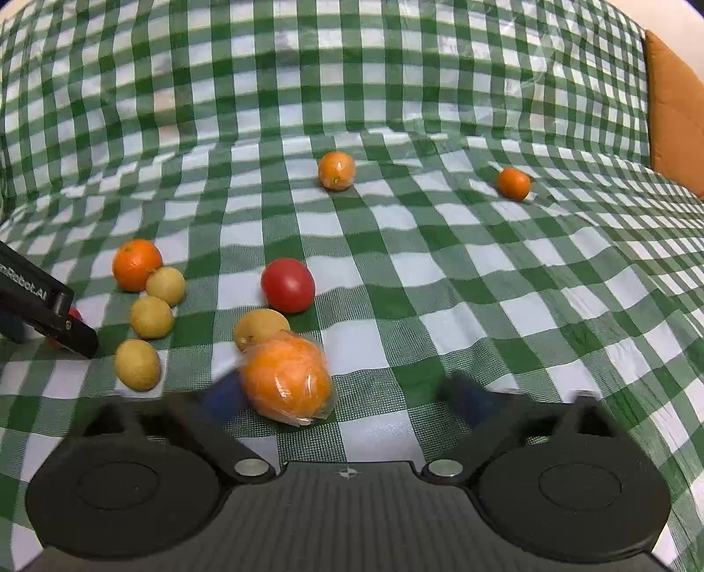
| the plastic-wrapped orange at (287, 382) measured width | 3.5 cm |
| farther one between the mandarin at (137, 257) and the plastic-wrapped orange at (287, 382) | the mandarin |
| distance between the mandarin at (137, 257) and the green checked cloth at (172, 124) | 31.3 cm |
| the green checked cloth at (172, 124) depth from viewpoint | 38.1 cm |
